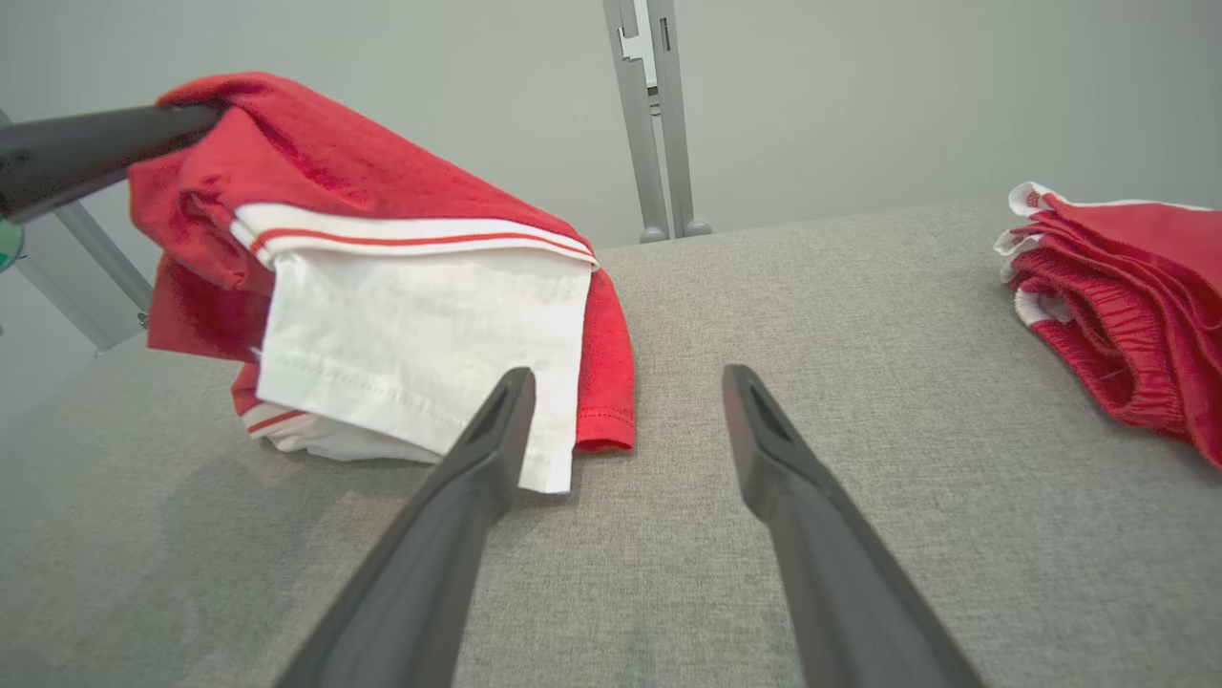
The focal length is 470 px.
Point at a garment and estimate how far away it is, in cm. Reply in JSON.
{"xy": [358, 264], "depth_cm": 17.3}
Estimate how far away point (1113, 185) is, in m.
0.608
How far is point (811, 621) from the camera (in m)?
0.063
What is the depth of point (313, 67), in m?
0.628
